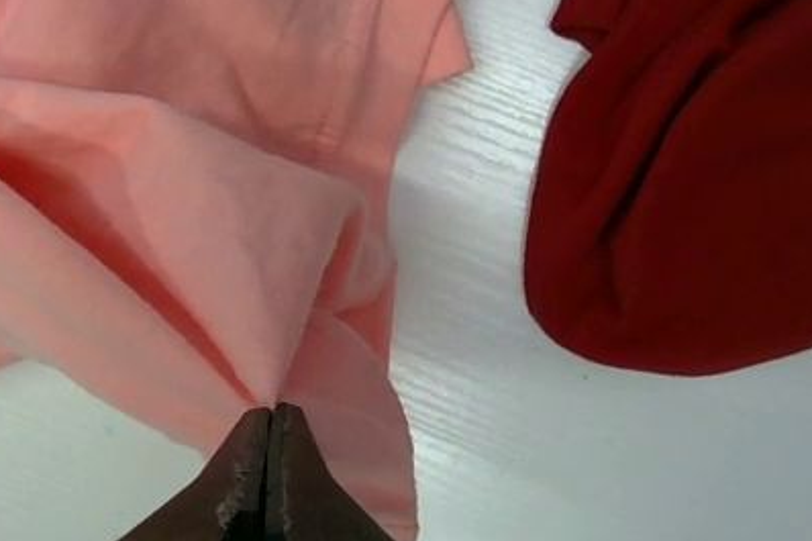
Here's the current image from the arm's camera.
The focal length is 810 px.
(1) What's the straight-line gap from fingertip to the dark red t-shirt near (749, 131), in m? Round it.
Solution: 0.16 m.
